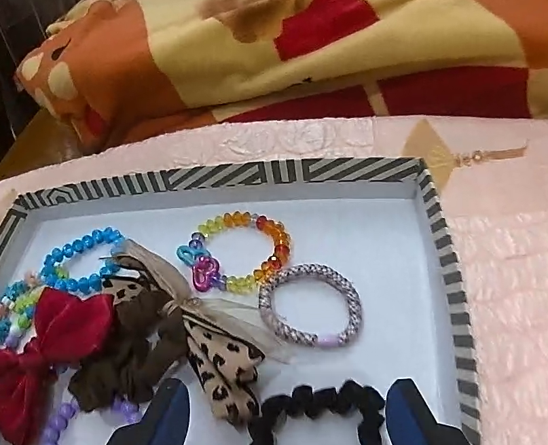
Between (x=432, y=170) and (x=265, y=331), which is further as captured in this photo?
(x=432, y=170)

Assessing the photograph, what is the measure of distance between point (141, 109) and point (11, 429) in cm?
27.5

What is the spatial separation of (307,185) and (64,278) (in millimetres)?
190

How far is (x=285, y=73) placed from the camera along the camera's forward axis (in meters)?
0.33

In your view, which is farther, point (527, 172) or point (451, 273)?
point (527, 172)

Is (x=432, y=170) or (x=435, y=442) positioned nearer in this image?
(x=435, y=442)

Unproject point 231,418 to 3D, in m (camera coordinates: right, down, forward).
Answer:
(-0.022, 0.097, 0.193)

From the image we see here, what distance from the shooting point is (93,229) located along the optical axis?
0.32 metres

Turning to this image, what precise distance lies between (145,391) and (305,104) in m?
0.26

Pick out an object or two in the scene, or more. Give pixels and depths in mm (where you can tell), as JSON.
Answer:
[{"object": "silver-pink coil ring", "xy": [309, 306]}, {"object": "blue bead bracelet", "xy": [77, 259]}, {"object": "rainbow bead bracelet", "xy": [240, 252]}, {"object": "striped-rim tray", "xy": [454, 276], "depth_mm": 204}, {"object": "red bow", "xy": [47, 350], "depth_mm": 212}, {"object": "leopard bow", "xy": [223, 357], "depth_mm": 202}]

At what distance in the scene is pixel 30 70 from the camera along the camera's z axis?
0.34 meters

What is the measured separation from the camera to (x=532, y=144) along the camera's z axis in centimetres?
29.8

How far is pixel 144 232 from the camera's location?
0.30 m

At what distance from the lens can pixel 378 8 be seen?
0.31m

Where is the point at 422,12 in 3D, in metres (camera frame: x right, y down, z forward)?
(0.116, -0.173, 0.293)

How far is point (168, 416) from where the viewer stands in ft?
0.32

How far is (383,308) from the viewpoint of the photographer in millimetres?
233

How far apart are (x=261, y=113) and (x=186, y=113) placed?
6.9 cm
